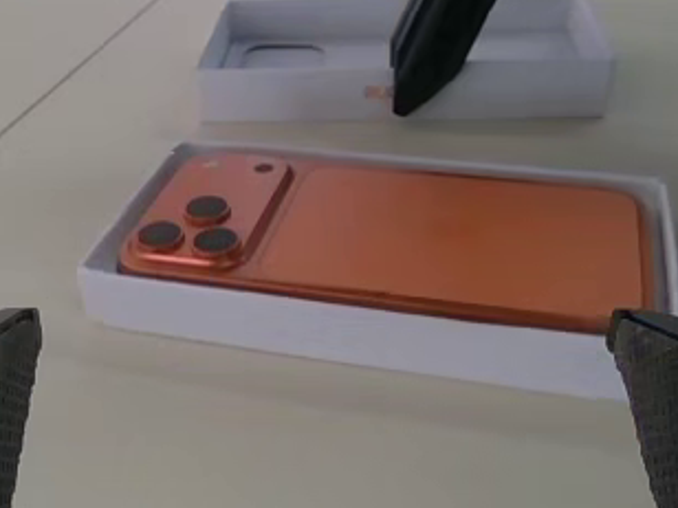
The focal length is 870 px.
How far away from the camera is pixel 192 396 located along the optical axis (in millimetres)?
249

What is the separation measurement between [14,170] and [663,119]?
275 millimetres

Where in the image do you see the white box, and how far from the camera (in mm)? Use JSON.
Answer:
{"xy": [357, 333], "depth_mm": 252}

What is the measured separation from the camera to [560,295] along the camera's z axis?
248mm

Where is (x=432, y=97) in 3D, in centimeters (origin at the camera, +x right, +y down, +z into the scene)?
(4.0, -6.8, 38.5)

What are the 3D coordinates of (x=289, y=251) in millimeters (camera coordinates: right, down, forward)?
(-16, -1, 269)

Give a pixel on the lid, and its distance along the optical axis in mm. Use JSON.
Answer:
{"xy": [509, 82], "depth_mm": 383}

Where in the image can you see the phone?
(397, 238)

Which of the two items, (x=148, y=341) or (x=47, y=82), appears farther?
(x=47, y=82)

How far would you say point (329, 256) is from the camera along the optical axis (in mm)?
266

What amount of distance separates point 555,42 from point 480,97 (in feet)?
0.295

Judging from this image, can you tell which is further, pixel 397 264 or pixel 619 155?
pixel 619 155

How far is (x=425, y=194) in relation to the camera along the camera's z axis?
296 mm

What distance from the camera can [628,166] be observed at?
0.348m

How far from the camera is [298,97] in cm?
39.3

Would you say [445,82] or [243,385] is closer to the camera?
[243,385]

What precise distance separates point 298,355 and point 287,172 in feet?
0.243

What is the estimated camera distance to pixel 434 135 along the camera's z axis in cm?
37.6

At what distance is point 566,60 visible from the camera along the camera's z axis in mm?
378

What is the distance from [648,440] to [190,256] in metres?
0.188
